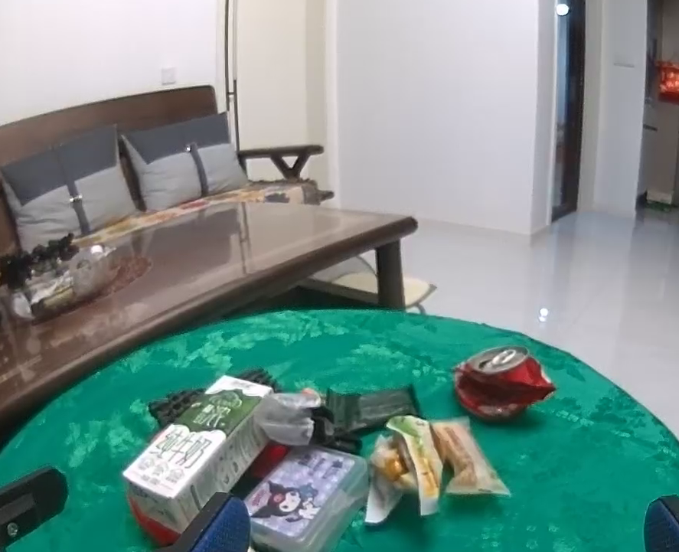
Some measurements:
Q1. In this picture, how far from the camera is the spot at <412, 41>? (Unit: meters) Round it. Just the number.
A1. 2.6

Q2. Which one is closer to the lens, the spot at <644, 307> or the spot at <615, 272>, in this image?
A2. spot at <644, 307>

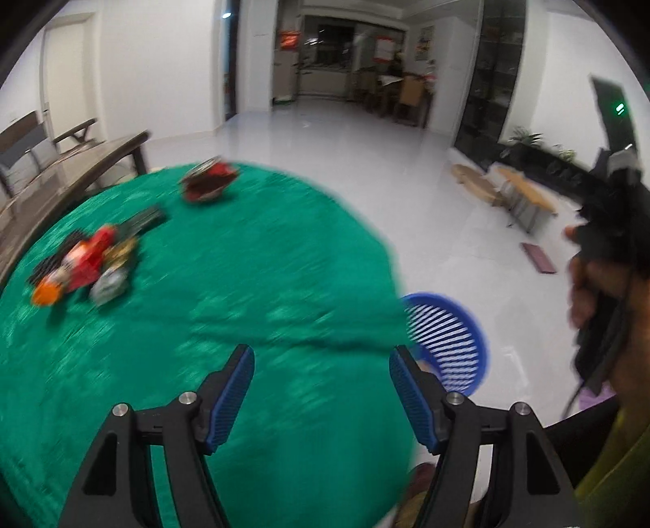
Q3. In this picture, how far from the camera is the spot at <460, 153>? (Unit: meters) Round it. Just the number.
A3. 2.2

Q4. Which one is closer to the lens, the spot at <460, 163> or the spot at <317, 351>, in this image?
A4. spot at <317, 351>

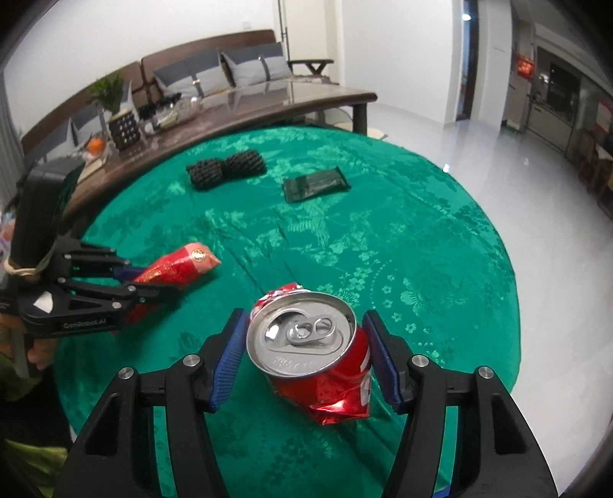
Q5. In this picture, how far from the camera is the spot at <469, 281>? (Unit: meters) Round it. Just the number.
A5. 0.2

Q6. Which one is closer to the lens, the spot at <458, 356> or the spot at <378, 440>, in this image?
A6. spot at <378, 440>

